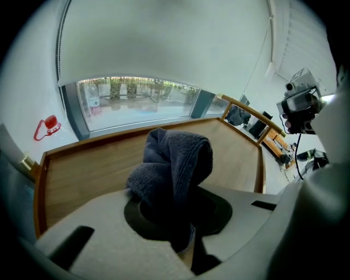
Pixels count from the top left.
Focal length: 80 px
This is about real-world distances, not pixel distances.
* **Euclidean distance point (121, 107) to point (215, 150):** 64 cm
* **more distant of point (216, 189) / point (120, 82):** point (120, 82)
* **spatial distance point (120, 82) to point (117, 153):** 53 cm
